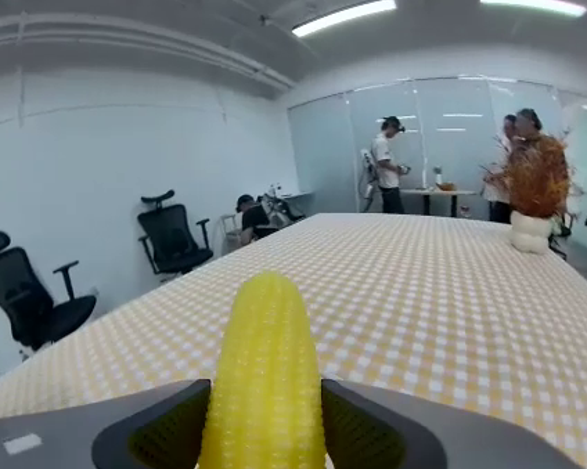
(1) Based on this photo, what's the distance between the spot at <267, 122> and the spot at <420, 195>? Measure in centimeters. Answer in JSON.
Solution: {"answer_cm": 267.9}
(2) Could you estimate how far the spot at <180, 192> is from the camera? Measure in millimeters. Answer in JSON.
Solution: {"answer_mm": 2224}
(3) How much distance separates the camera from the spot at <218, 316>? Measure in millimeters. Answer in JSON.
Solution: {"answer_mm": 258}
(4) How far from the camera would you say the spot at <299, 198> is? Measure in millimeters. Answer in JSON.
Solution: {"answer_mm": 4080}
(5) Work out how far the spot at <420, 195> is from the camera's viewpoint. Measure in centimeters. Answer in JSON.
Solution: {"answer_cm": 284.9}
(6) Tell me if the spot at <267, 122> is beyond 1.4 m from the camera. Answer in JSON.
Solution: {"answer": true}
